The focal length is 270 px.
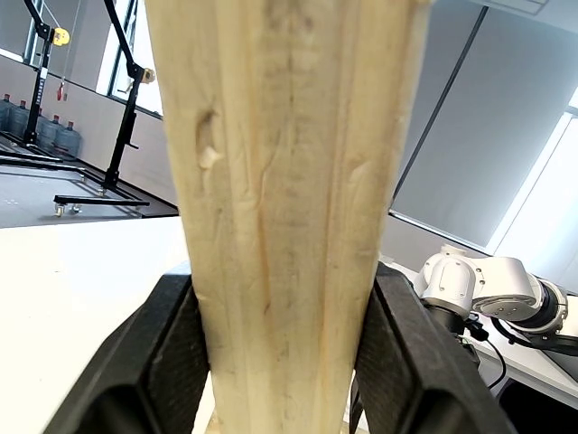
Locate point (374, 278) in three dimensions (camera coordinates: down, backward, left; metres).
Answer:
(0.010, -0.065, -0.020)

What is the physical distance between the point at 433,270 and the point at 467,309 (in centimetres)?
5.0

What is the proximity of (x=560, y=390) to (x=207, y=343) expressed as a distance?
94.9cm

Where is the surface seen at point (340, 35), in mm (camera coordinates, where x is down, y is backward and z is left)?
(-30, -41, -8)

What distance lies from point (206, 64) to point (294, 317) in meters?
0.053

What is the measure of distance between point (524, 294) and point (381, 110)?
336mm

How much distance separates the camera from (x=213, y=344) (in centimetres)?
7.0

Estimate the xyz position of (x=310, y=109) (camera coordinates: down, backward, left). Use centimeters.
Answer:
(-2.1, -4.5, -0.4)

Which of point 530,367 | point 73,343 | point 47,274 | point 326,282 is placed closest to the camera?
point 326,282

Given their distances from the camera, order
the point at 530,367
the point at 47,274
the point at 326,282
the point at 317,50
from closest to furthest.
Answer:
1. the point at 317,50
2. the point at 326,282
3. the point at 47,274
4. the point at 530,367

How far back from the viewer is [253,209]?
54mm

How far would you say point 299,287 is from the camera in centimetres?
6.2

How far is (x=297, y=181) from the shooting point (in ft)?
0.169

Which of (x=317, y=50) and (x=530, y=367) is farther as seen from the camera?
(x=530, y=367)

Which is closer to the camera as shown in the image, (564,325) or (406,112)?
(406,112)

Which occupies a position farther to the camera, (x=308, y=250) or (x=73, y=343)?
(x=73, y=343)

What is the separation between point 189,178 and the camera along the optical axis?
53mm

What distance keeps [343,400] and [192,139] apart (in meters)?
0.090

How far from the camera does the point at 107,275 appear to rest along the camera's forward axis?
386 mm

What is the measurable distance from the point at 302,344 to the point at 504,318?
35.1 centimetres

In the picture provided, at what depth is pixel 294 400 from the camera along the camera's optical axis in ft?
0.265

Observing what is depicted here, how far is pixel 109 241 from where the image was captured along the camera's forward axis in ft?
1.552

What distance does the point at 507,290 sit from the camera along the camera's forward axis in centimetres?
28.6
